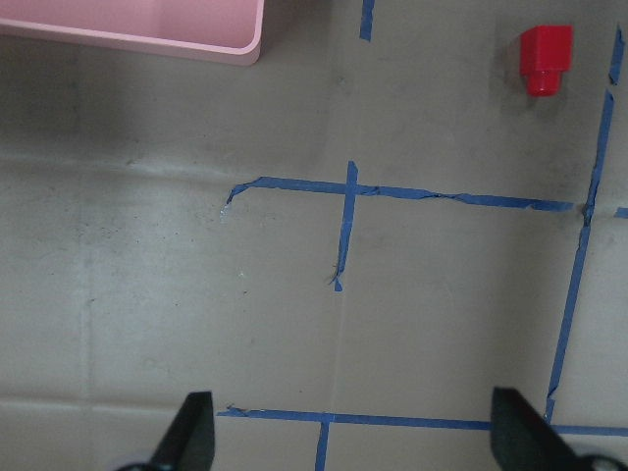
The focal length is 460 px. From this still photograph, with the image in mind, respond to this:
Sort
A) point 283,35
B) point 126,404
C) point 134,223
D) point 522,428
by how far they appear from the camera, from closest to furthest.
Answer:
point 522,428 → point 283,35 → point 134,223 → point 126,404

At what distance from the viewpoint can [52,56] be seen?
40.0 cm

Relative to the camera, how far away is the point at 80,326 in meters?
0.450

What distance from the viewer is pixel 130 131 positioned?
416 mm

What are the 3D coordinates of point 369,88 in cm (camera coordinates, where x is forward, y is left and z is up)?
(41.9, -4.9, 13.5)

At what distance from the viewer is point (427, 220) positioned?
44.6 centimetres

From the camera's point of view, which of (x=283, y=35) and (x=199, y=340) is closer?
(x=283, y=35)

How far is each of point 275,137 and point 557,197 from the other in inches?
11.08

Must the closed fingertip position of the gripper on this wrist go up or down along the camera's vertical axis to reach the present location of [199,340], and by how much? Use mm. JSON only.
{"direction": "down", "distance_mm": 48}

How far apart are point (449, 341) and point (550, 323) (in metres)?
0.107

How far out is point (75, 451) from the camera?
0.476 metres

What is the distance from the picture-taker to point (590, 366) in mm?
485

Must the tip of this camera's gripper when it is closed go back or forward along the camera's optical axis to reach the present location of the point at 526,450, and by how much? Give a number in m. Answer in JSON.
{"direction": "back", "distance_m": 0.040}

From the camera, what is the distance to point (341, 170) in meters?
0.432

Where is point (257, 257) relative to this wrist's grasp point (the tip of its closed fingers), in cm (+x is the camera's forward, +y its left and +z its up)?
(28.5, 6.9, 3.6)

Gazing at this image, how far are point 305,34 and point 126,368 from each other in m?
0.366

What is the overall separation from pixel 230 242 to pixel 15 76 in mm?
239

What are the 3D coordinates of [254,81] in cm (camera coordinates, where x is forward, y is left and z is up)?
(41.3, 5.6, 13.9)

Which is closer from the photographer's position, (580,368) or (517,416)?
(517,416)

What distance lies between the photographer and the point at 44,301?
1.453 feet

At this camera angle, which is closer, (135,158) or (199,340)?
(135,158)

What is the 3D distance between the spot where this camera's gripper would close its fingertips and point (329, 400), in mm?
338

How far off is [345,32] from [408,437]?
413 mm

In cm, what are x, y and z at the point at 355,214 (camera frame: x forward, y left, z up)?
(44.1, -3.8, 2.0)

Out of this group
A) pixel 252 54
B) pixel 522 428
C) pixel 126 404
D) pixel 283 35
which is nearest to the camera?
pixel 522 428

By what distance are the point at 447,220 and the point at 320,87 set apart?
176 millimetres

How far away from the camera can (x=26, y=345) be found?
1.478ft
